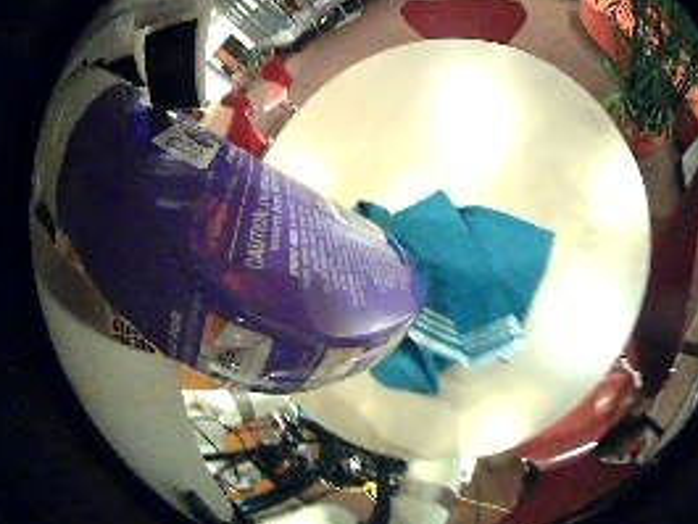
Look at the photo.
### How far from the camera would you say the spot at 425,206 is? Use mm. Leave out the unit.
266

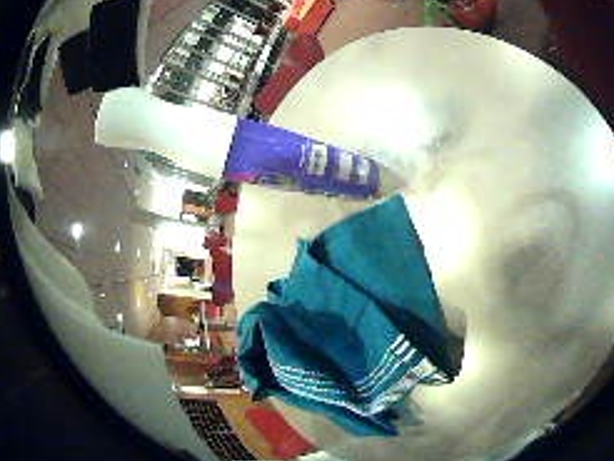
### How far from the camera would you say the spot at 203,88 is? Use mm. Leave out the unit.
3440

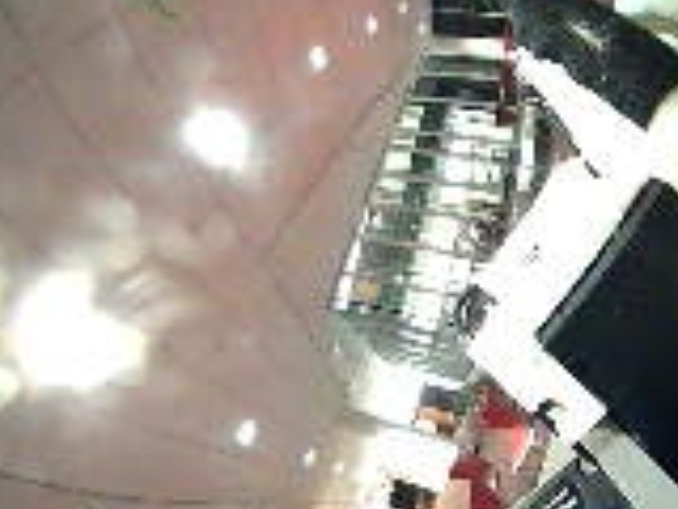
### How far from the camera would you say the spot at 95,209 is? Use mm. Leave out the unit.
1728

